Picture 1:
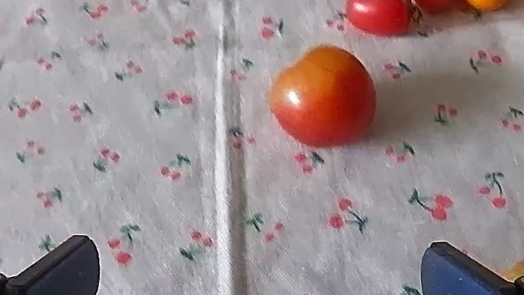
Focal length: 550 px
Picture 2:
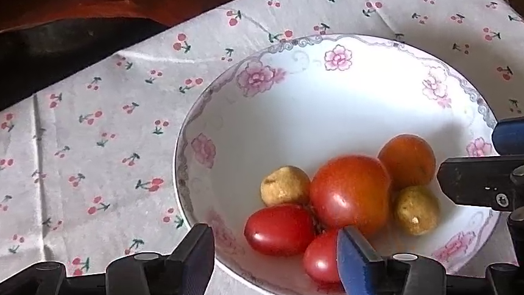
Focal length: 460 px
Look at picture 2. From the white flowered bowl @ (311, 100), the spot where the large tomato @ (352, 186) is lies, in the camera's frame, 1cm to the right, 5cm down and 8cm back.
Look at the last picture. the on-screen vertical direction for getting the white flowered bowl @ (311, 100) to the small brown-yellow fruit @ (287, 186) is down
